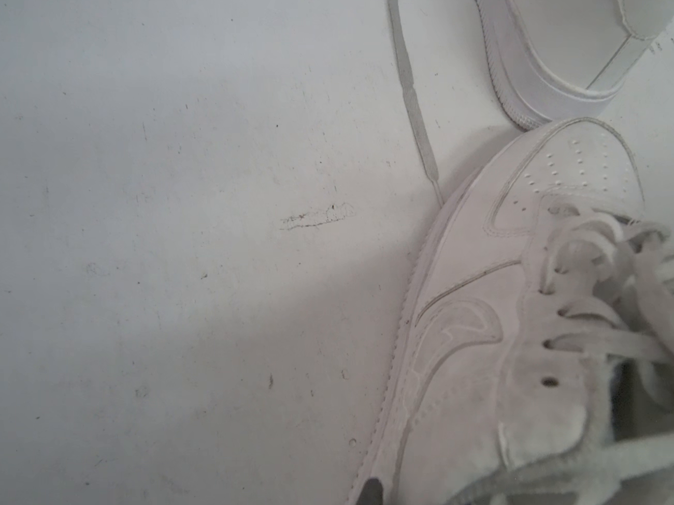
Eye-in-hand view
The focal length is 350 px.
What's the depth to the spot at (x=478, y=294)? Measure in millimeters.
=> approximately 112 mm
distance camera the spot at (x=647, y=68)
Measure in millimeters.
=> approximately 273 mm
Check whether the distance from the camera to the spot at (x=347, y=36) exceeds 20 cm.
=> yep
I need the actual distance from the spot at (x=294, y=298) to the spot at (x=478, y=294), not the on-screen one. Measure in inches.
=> approximately 3.8 in
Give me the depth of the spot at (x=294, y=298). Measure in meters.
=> approximately 0.181 m
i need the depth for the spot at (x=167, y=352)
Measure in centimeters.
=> approximately 16.9 cm
